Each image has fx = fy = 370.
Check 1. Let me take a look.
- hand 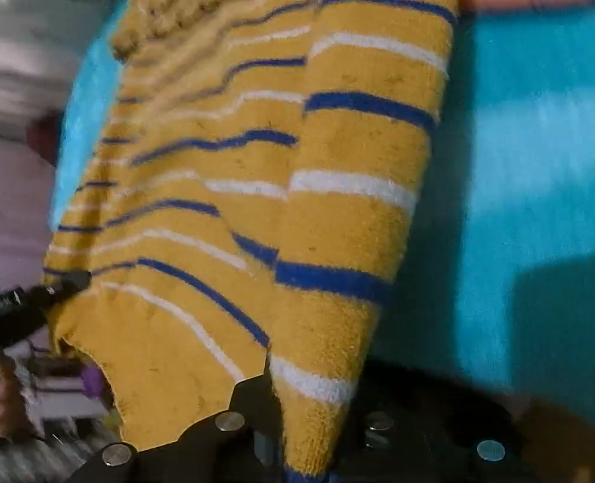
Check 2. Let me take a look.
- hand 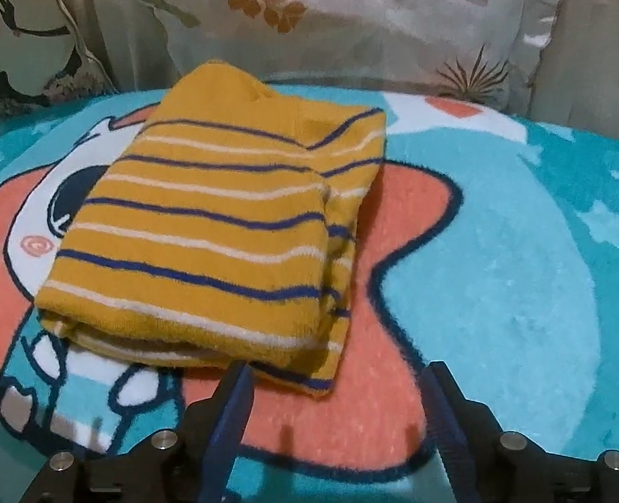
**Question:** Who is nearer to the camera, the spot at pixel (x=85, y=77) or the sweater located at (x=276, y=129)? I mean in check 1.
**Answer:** The sweater located at (x=276, y=129).

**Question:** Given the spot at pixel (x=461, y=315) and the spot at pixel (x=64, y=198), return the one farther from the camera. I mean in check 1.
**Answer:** The spot at pixel (x=64, y=198).

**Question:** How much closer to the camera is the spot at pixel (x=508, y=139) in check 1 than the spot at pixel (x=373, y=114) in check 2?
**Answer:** 18.3cm.

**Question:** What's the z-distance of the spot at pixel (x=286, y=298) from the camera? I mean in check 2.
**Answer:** About 15.9cm.

